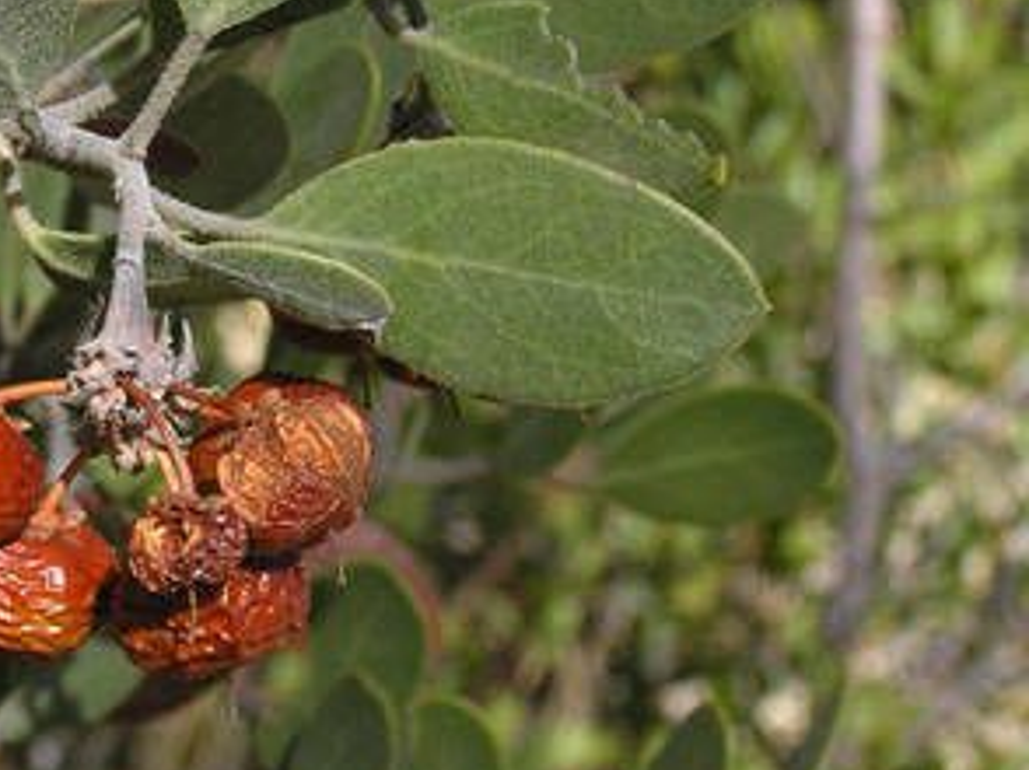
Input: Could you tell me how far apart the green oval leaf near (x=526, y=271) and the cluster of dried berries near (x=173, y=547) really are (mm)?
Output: ~22 millimeters.
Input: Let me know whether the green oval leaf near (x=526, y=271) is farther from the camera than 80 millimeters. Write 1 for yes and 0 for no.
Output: 1
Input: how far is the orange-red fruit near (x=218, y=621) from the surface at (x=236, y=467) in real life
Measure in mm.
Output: ~9 millimeters.
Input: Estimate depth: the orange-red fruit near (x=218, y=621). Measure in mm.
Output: ~187 millimeters.
